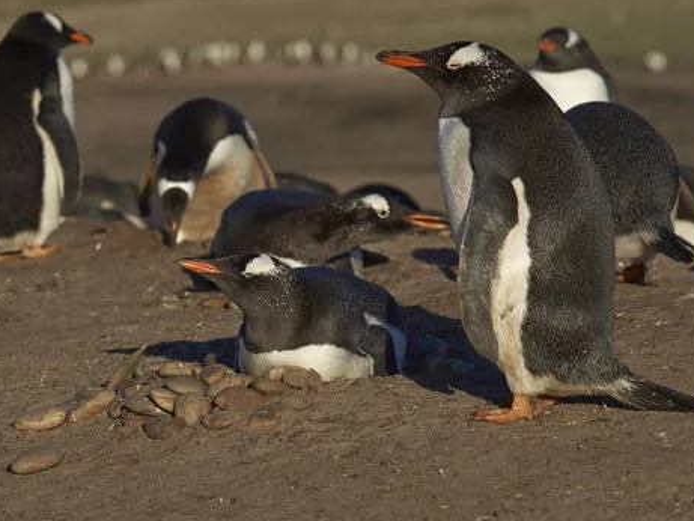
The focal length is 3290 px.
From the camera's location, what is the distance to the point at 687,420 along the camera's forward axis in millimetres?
10111

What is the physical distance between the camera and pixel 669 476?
924cm

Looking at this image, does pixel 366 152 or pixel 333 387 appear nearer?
pixel 333 387

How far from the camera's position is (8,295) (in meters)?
17.2

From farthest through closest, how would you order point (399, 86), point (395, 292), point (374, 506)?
1. point (399, 86)
2. point (395, 292)
3. point (374, 506)

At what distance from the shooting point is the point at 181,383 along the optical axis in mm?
11416

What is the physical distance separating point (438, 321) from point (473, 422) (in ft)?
10.9

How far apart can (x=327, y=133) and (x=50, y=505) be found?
2641cm

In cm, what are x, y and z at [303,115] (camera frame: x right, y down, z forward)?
(-51, -170, 3843)

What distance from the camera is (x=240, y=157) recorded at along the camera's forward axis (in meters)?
20.2

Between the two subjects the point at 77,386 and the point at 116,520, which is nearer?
the point at 116,520

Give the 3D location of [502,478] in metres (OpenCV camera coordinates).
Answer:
(0.45, 0.63, 9.55)

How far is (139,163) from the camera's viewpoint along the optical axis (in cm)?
3372

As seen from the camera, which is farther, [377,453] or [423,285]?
[423,285]

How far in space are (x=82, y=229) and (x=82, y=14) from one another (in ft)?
149

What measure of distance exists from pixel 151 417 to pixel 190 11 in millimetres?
55116

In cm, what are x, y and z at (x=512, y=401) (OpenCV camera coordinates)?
(54, 46, 1067)

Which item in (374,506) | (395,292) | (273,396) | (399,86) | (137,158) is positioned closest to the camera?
(374,506)

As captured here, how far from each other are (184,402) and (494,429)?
52.0 inches

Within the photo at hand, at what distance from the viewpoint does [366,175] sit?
1231 inches

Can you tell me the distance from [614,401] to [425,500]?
152 centimetres

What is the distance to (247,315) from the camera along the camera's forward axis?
11.7 m

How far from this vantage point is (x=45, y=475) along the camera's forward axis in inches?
426
